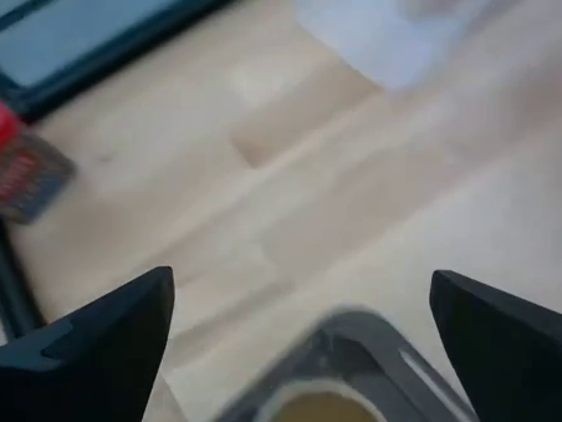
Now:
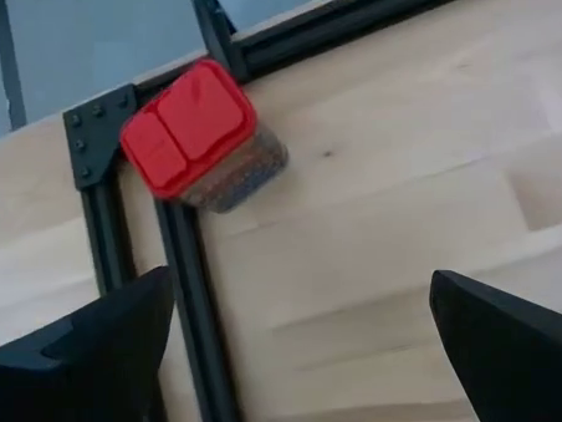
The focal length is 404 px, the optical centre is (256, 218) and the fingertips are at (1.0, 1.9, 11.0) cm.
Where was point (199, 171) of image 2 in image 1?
out of view
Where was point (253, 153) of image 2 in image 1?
[30, 156]
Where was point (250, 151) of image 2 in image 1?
[25, 153]
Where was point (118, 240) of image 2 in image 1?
out of view
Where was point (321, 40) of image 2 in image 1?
[83, 77]
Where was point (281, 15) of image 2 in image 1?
[50, 69]
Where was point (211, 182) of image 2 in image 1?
out of view
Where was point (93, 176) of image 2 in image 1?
out of view
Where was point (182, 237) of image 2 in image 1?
out of view
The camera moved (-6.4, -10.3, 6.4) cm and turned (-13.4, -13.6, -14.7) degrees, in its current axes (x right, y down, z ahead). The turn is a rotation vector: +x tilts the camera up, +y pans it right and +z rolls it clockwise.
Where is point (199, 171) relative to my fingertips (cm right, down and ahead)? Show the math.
Match in image 1: out of view, so can't triangulate
Depth by eye ≈ 19.7 cm
Right of the camera = (x - centre x) × depth / focal length = (199 - 256) × 19.7 / 404 = -2.8 cm
Down from the camera = (y - centre y) × depth / focal length = (171 - 218) × 19.7 / 404 = -2.3 cm
Offset = (right, down, depth) - fingertips = (-2.8, -2.3, 19.7) - (1.0, 1.9, 11.0) = (-3.8, -4.2, 8.7) cm
Between the fingers? no
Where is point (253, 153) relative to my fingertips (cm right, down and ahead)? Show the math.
Match in image 1: (30, 156)
Lens distortion: small
Without the rotation = (30, 156) rotated by (13.4, 13.6, 14.7) degrees = (164, 21)
Parallax in y = 21 - 153 = -132 px
Pixels from centre = 21 - 218 = -197 px
Depth = (focal length × move down - pixels from centre × move ahead) / parallax = (404 × (-10.3) - (-197) × 6.4) / (-132) = (-4161.2 - (-1260.8)) / (-132) = -2900.4 / (-132) = 22.0 cm
Right of the camera = (x - centre x) × depth / focal length = (253 - 256) × 22.0 / 404 = -0.2 cm
Down from the camera = (y - centre y) × depth / focal length = (153 - 218) × 22.0 / 404 = -3.5 cm
Offset = (right, down, depth) - fingertips = (-0.2, -3.5, 22.0) - (1.0, 1.9, 11.0) = (-1.2, -5.4, 11.0) cm
Between the fingers? no
